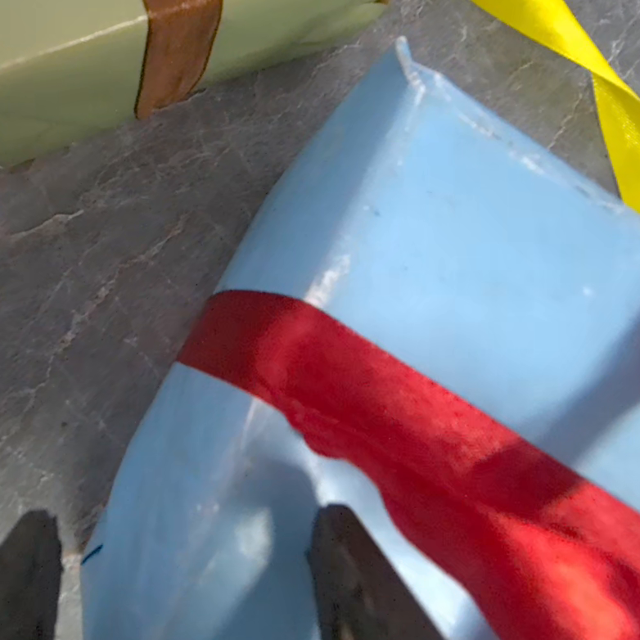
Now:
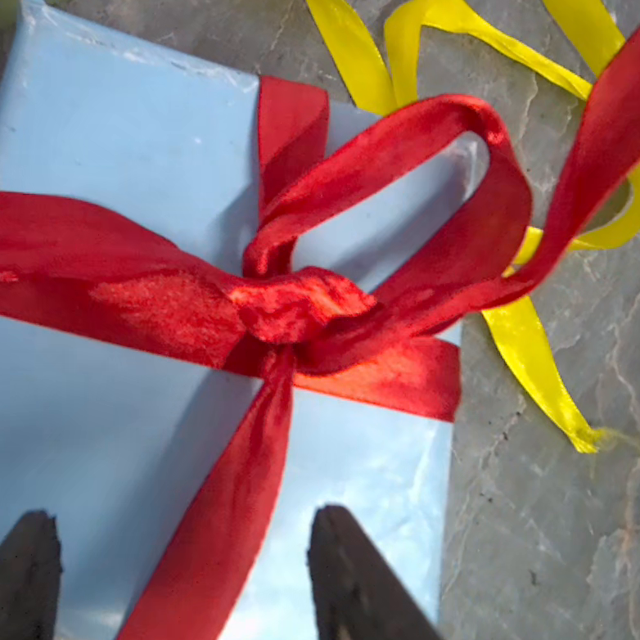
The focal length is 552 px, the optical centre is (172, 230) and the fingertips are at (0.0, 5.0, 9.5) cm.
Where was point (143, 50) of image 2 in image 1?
[544, 159]
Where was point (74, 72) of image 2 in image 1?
[456, 161]
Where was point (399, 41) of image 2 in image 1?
out of view
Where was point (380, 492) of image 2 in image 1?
out of view
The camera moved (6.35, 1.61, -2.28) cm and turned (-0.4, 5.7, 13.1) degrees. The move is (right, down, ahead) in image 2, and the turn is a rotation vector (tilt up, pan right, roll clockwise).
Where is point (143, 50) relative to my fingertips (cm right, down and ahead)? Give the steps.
Match in image 1: (544, 159)
Lens distortion: small
Without the rotation = (544, 159) rotated by (0.4, -5.7, -13.1) degrees = (446, 87)
Disparity in x = 446 - 143 = 303 px
Pixels from centre = 446 - 172 = 274 px
Depth = (focal length * move right - pixels from centre * move ahead) / disparity = (552 * 6.35 - 274 * (-2.28)) / 303 = (3505.2 - (-624.72)) / 303 = 4129.92 / 303 = 13.6 cm
Right of the camera: about -0.7 cm
Down from the camera: about -4.2 cm
From the fingertips = (right, down, depth) - fingertips = (-0.7, -4.2, 13.6) - (0.0, 5.0, 9.5) = (-0.7, -9.2, 4.1) cm
Is that point where the fingertips would close? no
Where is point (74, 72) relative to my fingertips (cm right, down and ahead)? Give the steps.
Match in image 1: (456, 161)
Lens distortion: small
Without the rotation = (456, 161) rotated by (0.4, -5.7, -13.1) degrees = (368, 106)
Disparity in x = 368 - 74 = 294 px
Pixels from centre = 368 - 172 = 196 px
Depth = (focal length * move right - pixels from centre * move ahead) / disparity = (552 * 6.35 - 196 * (-2.28)) / 294 = (3505.2 - (-446.88)) / 294 = 3952.08 / 294 = 13.4 cm
Right of the camera: about -2.4 cm
Down from the camera: about -3.6 cm
From the fingertips = (right, down, depth) - fingertips = (-2.4, -3.6, 13.4) - (0.0, 5.0, 9.5) = (-2.4, -8.6, 3.9) cm
Is that point where the fingertips would close? no
